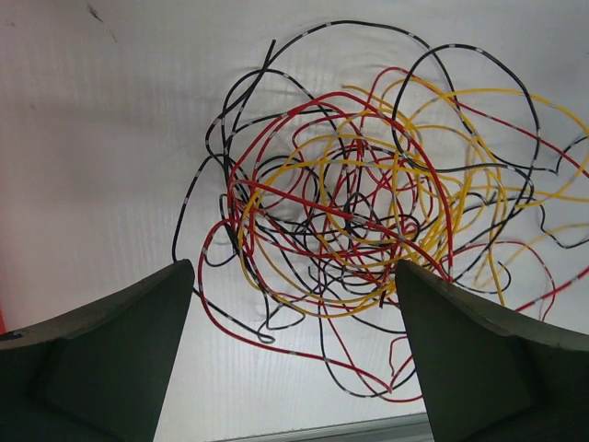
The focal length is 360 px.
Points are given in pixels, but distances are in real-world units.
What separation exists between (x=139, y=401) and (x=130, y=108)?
0.13 meters

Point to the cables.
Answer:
[368, 203]

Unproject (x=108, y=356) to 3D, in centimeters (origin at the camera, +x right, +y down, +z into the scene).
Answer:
(-4.0, 3.0, 8.5)

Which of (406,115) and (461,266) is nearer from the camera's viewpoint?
(406,115)

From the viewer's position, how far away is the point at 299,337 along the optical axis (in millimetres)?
249

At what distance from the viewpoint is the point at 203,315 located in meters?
0.23

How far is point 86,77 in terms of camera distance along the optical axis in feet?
0.55

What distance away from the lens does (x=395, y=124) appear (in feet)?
0.62

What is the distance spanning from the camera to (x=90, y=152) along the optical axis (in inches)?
7.05

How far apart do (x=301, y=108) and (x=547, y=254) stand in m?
0.22

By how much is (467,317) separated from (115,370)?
0.284 ft

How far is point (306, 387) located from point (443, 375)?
0.616 ft

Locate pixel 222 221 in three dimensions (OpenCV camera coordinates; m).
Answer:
(-0.033, -0.005, 0.205)

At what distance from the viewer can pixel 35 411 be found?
0.209ft

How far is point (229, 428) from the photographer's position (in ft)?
0.89

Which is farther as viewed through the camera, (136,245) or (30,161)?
(136,245)

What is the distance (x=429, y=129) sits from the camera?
206 millimetres

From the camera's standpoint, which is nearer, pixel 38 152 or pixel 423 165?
pixel 38 152
